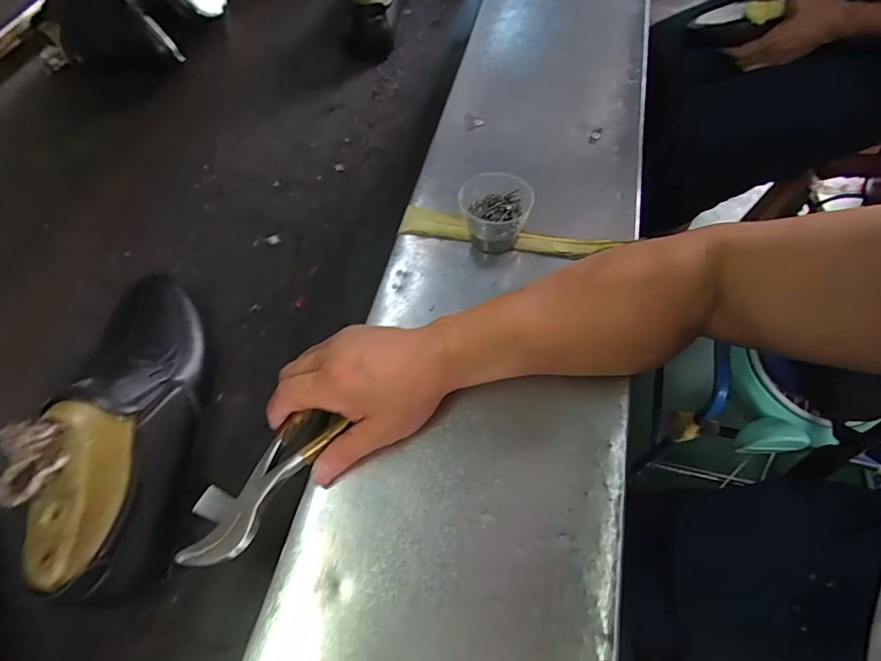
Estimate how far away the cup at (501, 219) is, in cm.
44.6
